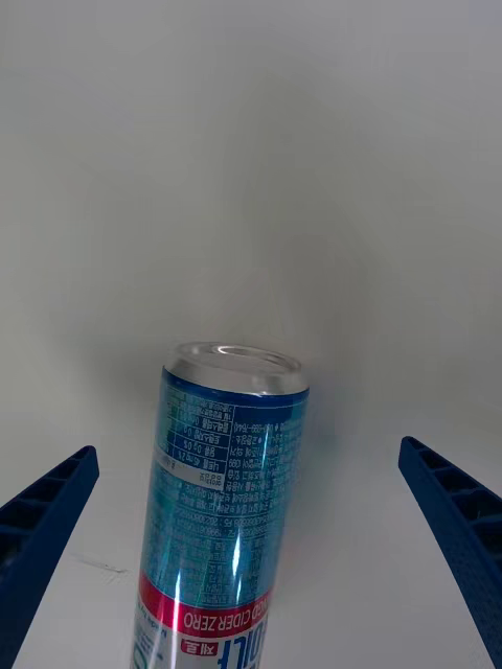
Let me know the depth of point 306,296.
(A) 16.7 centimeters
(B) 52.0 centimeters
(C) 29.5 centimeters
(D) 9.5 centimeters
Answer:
(A) 16.7 centimeters
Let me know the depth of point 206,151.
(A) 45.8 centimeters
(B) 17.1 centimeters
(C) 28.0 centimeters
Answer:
(B) 17.1 centimeters
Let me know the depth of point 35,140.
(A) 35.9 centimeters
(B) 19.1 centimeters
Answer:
(B) 19.1 centimeters
